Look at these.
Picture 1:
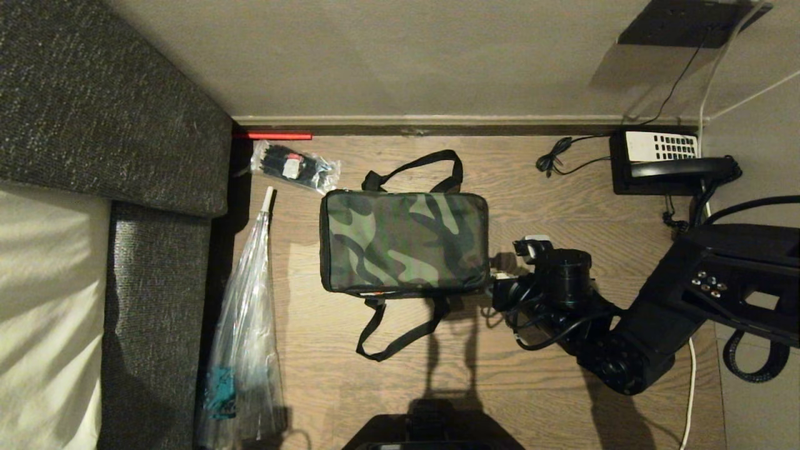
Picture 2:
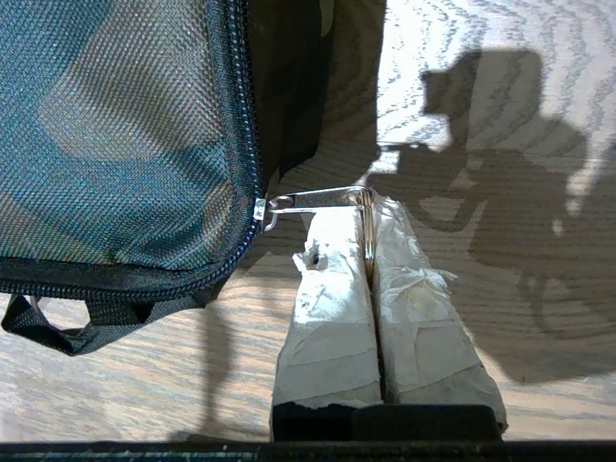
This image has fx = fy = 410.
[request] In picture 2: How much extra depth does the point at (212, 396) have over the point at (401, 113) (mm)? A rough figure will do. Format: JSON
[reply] {"value_mm": 118}
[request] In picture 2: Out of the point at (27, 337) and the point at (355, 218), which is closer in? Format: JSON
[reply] {"value": "point at (355, 218)"}
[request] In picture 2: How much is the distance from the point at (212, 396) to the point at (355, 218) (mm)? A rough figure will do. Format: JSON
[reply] {"value_mm": 319}
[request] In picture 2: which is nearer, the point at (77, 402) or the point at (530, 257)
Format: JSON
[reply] {"value": "point at (530, 257)"}
